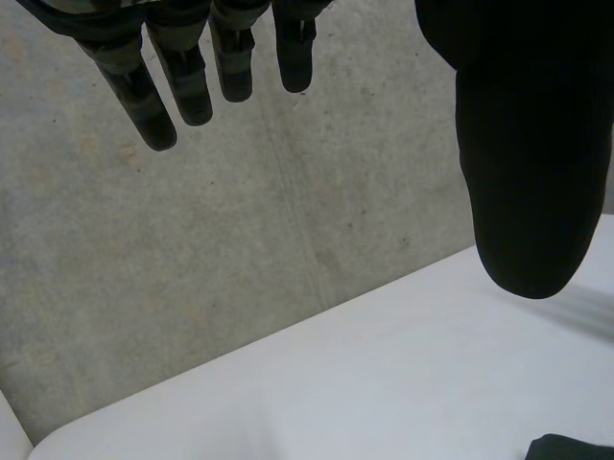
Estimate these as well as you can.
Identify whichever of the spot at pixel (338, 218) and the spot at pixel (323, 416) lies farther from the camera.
The spot at pixel (338, 218).

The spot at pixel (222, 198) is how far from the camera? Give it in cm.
68.5 cm.

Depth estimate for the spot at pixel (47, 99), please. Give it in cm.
57.8 cm.

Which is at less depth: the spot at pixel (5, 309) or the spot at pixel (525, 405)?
The spot at pixel (525, 405).

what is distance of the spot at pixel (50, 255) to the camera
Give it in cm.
60.9 cm.

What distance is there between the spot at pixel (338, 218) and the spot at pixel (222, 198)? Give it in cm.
23.4 cm.

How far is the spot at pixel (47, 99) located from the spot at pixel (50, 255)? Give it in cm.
24.7 cm.

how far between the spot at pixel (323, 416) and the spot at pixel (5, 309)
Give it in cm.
53.3 cm.

